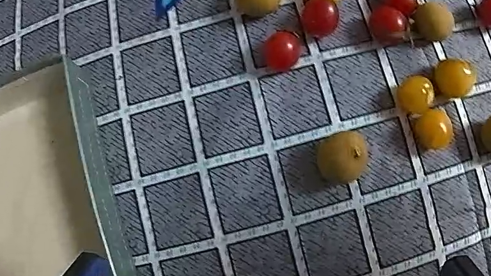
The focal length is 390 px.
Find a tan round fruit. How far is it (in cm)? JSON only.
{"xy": [341, 158], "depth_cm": 19.3}
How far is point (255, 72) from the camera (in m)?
0.224
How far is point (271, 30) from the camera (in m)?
0.228
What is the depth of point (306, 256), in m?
0.207
